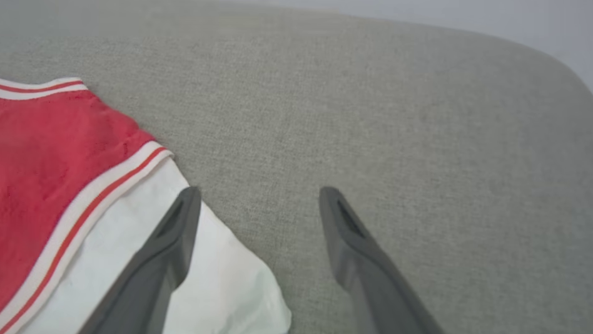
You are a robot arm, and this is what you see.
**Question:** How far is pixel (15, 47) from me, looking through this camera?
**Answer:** It's 0.235 m away.

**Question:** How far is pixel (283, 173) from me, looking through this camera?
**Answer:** It's 0.186 m away.

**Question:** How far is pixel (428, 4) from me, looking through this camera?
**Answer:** It's 0.465 m away.

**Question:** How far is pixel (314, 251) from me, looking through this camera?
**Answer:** It's 0.161 m away.

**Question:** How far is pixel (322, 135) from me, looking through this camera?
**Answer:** It's 0.207 m away.

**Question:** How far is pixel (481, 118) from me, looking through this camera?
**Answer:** It's 0.236 m away.

